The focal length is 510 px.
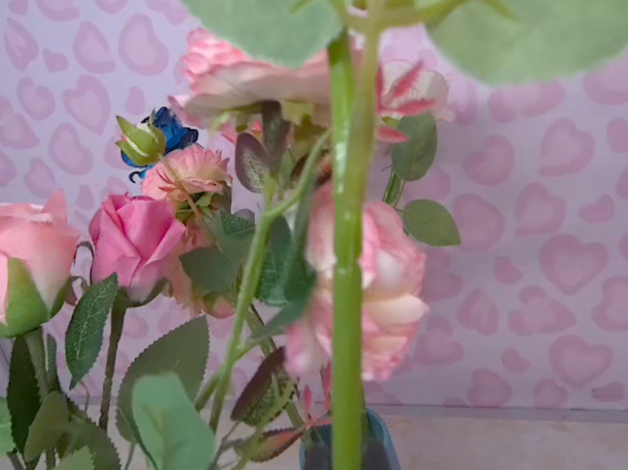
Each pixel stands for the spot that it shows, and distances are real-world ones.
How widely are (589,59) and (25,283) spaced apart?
0.266 m

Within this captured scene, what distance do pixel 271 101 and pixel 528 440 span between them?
59.1 centimetres

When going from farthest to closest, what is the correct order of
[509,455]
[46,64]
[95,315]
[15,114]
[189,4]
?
[15,114] > [46,64] > [509,455] > [95,315] > [189,4]

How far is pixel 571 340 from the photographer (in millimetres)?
638

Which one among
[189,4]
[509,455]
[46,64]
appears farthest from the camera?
[46,64]

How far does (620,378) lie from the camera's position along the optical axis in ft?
2.097

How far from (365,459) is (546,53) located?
0.212ft

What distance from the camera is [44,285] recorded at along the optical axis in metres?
0.268

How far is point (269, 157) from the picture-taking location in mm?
210

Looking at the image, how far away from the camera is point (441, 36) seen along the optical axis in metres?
0.071

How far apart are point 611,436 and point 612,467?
4.2cm

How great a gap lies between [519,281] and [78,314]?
51.5 centimetres

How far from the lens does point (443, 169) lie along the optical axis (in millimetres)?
599

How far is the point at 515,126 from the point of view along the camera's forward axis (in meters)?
0.553

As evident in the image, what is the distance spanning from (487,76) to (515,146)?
536 mm

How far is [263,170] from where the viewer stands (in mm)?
216

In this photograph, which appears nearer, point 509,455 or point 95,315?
point 95,315

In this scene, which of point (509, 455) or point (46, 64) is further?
point (46, 64)

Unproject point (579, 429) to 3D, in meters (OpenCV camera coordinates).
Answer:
(0.325, 0.219, 0.628)

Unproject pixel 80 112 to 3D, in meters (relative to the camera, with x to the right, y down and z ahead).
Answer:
(-0.322, -0.163, 0.717)

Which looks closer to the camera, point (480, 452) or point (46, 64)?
point (480, 452)

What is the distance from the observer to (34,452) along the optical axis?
27.0 centimetres

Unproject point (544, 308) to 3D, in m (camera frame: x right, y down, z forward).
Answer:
(0.289, 0.084, 0.632)
